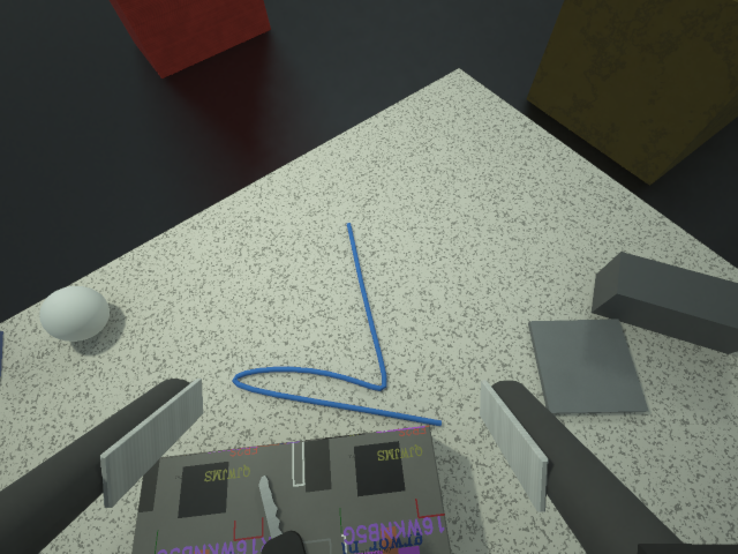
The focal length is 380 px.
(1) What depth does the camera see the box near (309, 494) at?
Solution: 0.20 metres
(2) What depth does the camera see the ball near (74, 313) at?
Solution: 0.26 metres
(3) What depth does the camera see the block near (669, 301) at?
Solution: 0.24 metres
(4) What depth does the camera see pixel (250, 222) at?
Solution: 0.33 metres
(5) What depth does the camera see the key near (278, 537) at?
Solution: 0.18 metres
